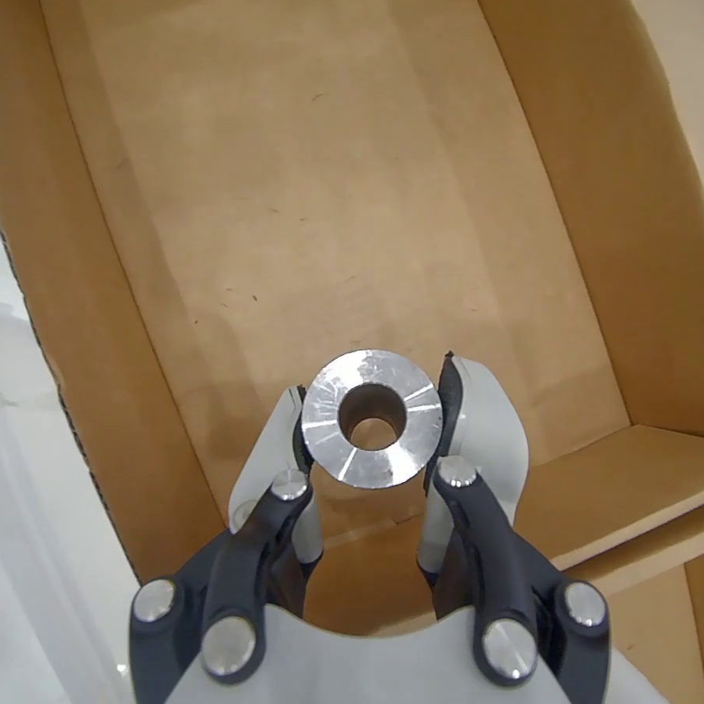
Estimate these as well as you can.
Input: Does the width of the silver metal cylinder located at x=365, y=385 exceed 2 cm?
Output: Yes
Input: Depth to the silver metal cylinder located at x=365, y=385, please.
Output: Approximately 11.0 cm
